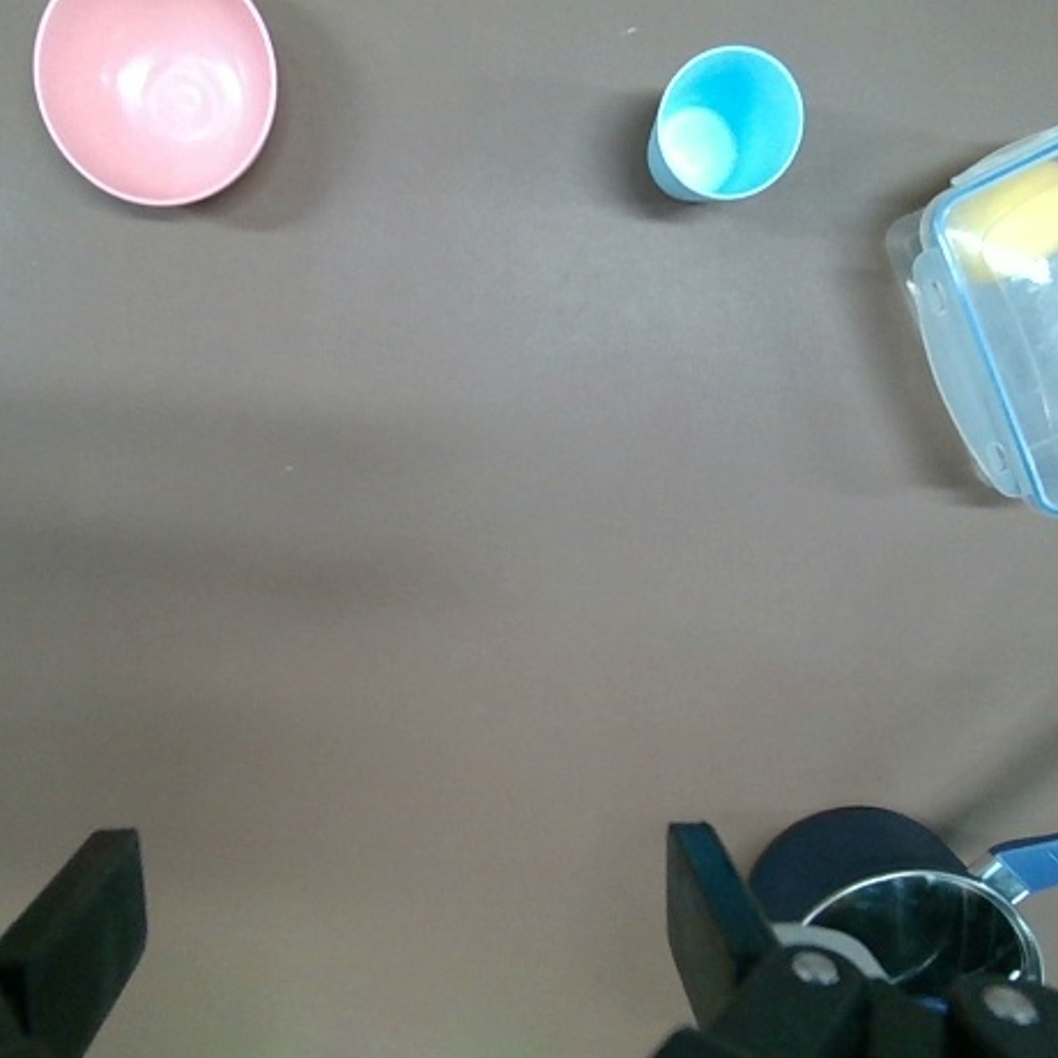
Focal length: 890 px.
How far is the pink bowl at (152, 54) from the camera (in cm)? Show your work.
True span: about 13.2 cm
Edge pixels: (35, 80), (274, 80)
Apparent span = 274 - 35 = 239 px
Distance = focal length * true span / apparent span = 890 * 13.2 / 239 = 49.2 cm
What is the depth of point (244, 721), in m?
0.61
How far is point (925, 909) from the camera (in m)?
0.57
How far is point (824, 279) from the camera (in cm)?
54.9
